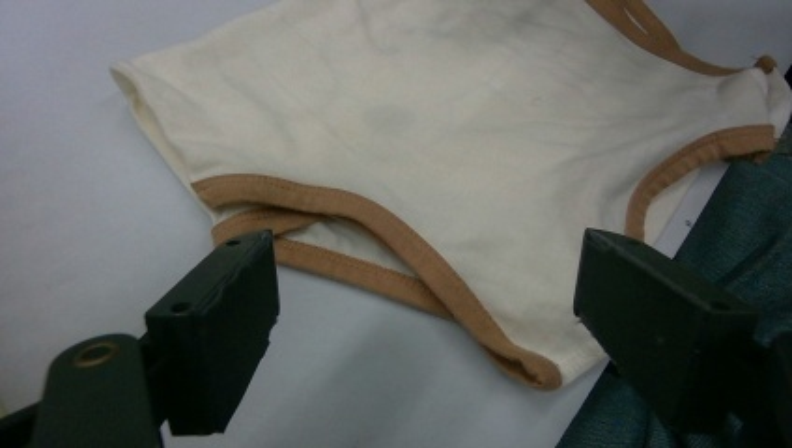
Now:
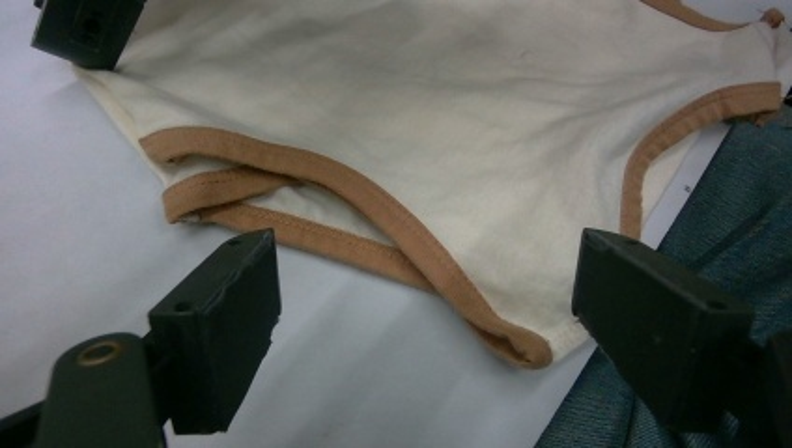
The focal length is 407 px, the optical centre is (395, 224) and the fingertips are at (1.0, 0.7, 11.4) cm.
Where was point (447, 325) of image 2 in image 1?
[465, 350]
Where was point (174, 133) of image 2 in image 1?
[223, 179]
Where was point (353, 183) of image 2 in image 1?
[381, 219]
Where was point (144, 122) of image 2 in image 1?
[197, 169]
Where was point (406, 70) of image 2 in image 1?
[426, 117]
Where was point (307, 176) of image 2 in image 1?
[339, 212]
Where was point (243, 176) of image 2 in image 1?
[282, 214]
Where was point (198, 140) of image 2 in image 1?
[245, 185]
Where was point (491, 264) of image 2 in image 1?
[505, 294]
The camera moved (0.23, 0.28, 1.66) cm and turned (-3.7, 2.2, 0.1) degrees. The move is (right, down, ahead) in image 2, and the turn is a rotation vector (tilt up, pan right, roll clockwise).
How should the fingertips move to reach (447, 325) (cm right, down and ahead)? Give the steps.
In image 1: (465, 350)
Lens distortion: small
Corrected for the turn = (465, 350) rotated by (3.7, -2.2, -0.1) degrees = (448, 321)
Parallax in y = 321 - 325 = -4 px, too small to triangulate
Depth ≈ 12.8 cm
Right of the camera = (x - centre x) * depth / focal length = (447 - 395) * 12.8 / 407 = 1.6 cm
Down from the camera = (y - centre y) * depth / focal length = (325 - 224) * 12.8 / 407 = 3.2 cm
Offset = (right, down, depth) - fingertips = (1.6, 3.2, 12.8) - (1.0, 0.7, 11.4) = (0.6, 2.5, 1.4) cm
Between the fingers? no
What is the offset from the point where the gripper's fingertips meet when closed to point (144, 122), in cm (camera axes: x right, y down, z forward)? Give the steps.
In image 1: (197, 169)
Lens distortion: small
Corrected for the turn = (197, 169) rotated by (3.7, -2.2, -0.1) degrees = (175, 141)
Parallax in x = 175 - 144 = 31 px
Pixels from centre = 175 - 395 = -220 px
Depth = (focal length * move right - pixels from centre * move ahead) / parallax = (407 * 0.23 - (-220) * 1.66) / 31 = (93.61 - (-365.2)) / 31 = 458.81 / 31 = 14.8 cm
Right of the camera = (x - centre x) * depth / focal length = (144 - 395) * 14.8 / 407 = -9.1 cm
Down from the camera = (y - centre y) * depth / focal length = (122 - 224) * 14.8 / 407 = -3.7 cm
Offset = (right, down, depth) - fingertips = (-9.1, -3.7, 14.8) - (1.0, 0.7, 11.4) = (-10.1, -4.4, 3.4) cm
Between the fingers? no
